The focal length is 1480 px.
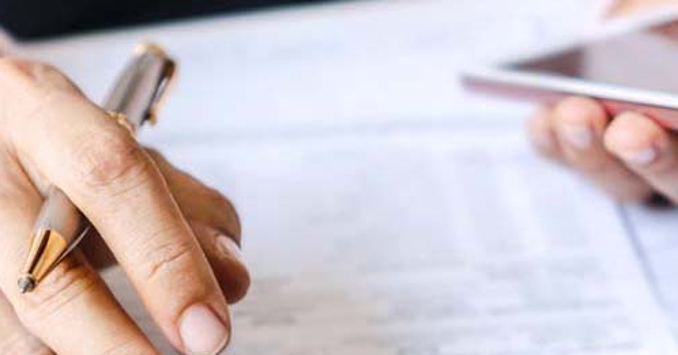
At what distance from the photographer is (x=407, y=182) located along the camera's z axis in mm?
631

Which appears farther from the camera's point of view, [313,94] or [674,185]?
[313,94]

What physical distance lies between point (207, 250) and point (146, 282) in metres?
0.05

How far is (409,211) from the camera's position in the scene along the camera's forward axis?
1.99 feet

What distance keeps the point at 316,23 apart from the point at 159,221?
39 centimetres

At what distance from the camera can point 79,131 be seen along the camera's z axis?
1.41 feet

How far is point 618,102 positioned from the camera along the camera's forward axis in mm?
527

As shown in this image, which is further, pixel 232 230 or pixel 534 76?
pixel 534 76

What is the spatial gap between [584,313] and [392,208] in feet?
0.40

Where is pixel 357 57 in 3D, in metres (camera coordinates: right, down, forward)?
(0.01, -0.06, 0.75)

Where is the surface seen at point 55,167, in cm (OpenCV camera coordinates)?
(-8, 0, 43)

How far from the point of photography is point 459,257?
0.57m

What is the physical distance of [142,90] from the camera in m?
0.51

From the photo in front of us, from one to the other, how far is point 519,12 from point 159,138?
0.21 meters

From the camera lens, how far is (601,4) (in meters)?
0.73

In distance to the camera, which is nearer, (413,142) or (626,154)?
(626,154)

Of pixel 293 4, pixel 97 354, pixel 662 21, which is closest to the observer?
pixel 97 354

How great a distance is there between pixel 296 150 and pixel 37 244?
0.87 feet

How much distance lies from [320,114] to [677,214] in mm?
190

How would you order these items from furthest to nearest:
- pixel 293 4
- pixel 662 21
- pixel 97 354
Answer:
pixel 293 4 → pixel 662 21 → pixel 97 354

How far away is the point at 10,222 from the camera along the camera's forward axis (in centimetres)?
44

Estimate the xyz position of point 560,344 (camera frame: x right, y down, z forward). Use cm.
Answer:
(7, 6, 49)

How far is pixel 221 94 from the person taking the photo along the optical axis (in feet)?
2.38
